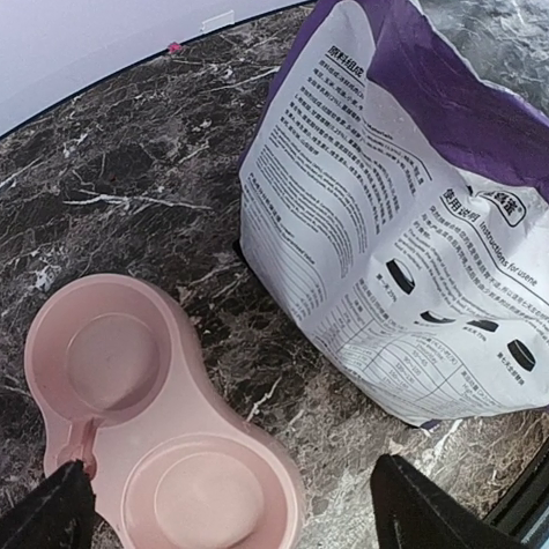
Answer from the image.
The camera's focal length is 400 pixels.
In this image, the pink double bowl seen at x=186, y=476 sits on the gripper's left.
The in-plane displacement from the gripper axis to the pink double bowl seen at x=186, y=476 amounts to 0.035 meters to the left and 0.193 meters down.
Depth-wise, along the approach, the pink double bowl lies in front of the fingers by 0.145 meters.
